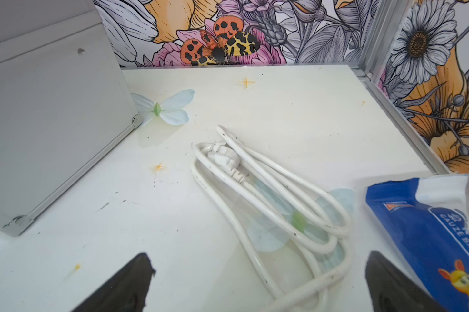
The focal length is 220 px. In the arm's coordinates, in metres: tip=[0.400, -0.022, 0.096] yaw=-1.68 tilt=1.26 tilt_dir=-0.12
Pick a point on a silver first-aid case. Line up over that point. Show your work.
Silver first-aid case: at (44, 110)
Where the gripper would land: (256, 306)
Error right in the picture ≈ -0.182 m
Error up in the picture ≈ 0.113 m
Picture right, in the arm's axes = (cos(yaw), sin(yaw)) = (cos(-1.68), sin(-1.68)) = (-0.109, -0.994)
Picture up, in the arm's axes = (-sin(yaw), cos(yaw)) = (0.994, -0.109)
Move = error right * picture right + error up * picture up = -0.182 * (-0.109, -0.994) + 0.113 * (0.994, -0.109) = (0.132, 0.169) m
Goal = tip + move = (0.400, -0.022) + (0.132, 0.169) = (0.532, 0.147) m
Distance to move = sqrt(0.132^2 + 0.169^2) = 0.214 m
Lined up before moving (within 0.02 m)? 0.214 >= 0.02, so no
